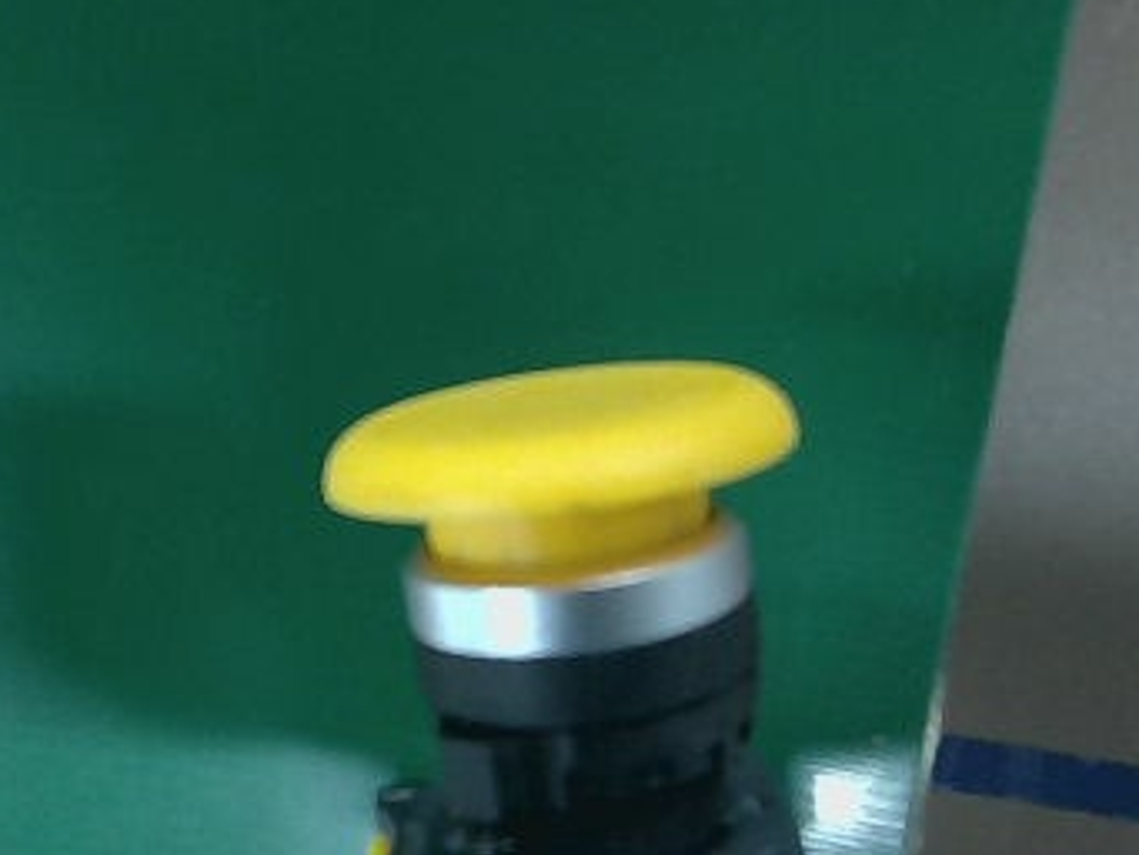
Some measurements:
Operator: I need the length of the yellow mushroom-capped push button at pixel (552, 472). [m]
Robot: 0.042
